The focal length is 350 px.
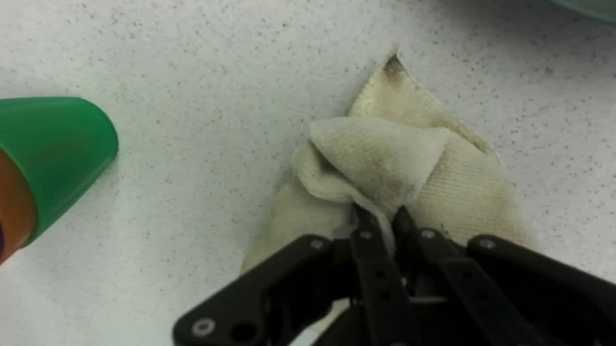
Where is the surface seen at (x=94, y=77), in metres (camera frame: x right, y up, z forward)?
(-0.136, 0.061, 0.223)

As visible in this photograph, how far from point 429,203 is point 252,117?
0.118m

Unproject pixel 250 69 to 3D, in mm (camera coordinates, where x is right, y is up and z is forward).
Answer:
(-35, 61, 205)

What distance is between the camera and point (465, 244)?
6.03 inches

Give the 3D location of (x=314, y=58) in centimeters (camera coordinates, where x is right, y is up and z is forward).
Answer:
(0.3, 6.4, 19.6)

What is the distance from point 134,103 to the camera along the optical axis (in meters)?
0.226

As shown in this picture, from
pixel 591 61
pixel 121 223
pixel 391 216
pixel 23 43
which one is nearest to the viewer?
pixel 391 216

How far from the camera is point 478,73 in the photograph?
0.605 ft

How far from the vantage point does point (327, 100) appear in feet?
0.671

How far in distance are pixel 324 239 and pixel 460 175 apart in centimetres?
7.5

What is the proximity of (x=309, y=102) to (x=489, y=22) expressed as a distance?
0.100 metres

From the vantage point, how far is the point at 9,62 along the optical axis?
228 millimetres

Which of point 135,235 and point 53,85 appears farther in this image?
point 135,235

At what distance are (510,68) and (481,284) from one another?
135 mm

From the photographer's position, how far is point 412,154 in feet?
0.488

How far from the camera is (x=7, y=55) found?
0.226 meters

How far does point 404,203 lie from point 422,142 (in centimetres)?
2.8

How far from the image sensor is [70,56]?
0.721 feet

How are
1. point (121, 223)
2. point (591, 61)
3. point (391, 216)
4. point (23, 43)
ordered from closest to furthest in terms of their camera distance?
point (391, 216) → point (591, 61) → point (23, 43) → point (121, 223)

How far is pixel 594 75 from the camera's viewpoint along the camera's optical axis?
0.578 ft

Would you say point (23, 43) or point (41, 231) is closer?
point (41, 231)

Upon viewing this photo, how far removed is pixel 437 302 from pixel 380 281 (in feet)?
0.055

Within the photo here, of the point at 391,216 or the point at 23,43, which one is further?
the point at 23,43
